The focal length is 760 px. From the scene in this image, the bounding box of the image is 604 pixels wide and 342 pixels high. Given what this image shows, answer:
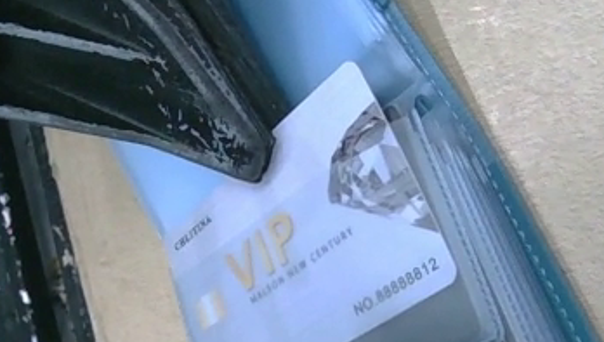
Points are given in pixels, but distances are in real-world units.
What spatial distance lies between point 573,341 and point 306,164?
0.072 meters

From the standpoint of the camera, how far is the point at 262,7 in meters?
0.195

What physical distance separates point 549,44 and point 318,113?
0.053 meters

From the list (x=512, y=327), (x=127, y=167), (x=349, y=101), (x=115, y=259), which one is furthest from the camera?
(x=115, y=259)

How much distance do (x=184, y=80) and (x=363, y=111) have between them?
0.138ft

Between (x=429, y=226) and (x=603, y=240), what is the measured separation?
0.113 ft

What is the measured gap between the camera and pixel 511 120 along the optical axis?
162 millimetres

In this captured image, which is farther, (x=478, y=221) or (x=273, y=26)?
(x=273, y=26)

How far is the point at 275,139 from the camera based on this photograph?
187 millimetres

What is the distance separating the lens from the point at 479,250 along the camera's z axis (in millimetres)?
153

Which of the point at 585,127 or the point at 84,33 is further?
the point at 84,33

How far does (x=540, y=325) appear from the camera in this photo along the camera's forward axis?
0.480 ft

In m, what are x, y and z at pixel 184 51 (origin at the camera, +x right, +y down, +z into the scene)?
(-0.026, -0.026, 0.172)

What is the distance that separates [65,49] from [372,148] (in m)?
0.078

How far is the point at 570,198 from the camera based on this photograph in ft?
0.502

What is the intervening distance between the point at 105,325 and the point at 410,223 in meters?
0.146

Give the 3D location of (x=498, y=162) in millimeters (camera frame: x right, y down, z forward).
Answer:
(42, -2, 163)

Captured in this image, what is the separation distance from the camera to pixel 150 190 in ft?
0.734

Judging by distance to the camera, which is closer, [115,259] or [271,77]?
[271,77]

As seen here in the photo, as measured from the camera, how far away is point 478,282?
15.1 centimetres

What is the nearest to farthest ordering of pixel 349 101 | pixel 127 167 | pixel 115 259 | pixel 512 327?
1. pixel 512 327
2. pixel 349 101
3. pixel 127 167
4. pixel 115 259

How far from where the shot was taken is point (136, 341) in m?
0.251

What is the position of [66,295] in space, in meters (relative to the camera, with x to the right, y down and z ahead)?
(-0.088, 0.047, 0.280)
